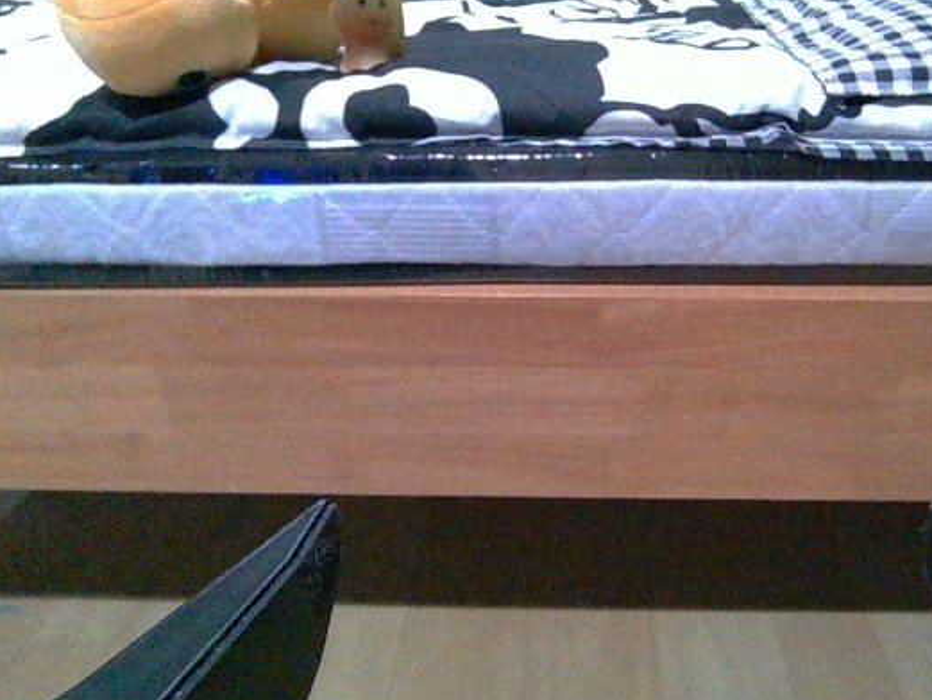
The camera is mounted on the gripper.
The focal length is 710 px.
As far as I can tell, the rail is 0.48 meters from the camera.
